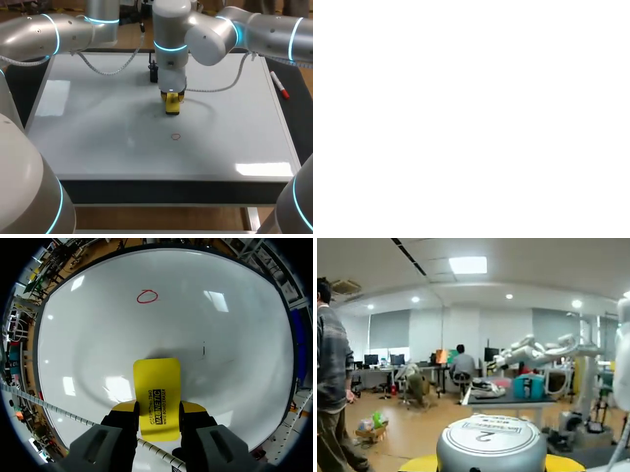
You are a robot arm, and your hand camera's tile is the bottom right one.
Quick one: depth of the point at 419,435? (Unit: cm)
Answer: 227.7 cm.
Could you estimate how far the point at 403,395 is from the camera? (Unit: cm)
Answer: 404.5 cm.
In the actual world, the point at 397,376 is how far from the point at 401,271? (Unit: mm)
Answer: 2274 mm.
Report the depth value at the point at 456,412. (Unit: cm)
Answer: 329.1 cm.
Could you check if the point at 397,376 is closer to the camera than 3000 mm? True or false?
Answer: False.
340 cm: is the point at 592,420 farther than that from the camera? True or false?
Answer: False.
